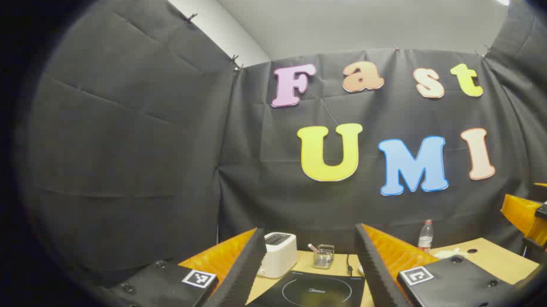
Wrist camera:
Query: Tell me how far it is between pixel (314, 287) and pixel (247, 12).
[A] 2905 mm [B] 4841 mm
Result: A
Query: Could you work out the distance between pixel (409, 96) and pixel (180, 157)?
[A] 2715 mm [B] 1338 mm
Result: B
Query: I need to know which of pixel (409, 96) and pixel (314, 287) is farther from the camera.
[A] pixel (409, 96) [B] pixel (314, 287)
Result: A
Query: Of pixel (247, 12) and pixel (225, 276), is the latter farther from the camera?
[A] No [B] Yes
Result: A
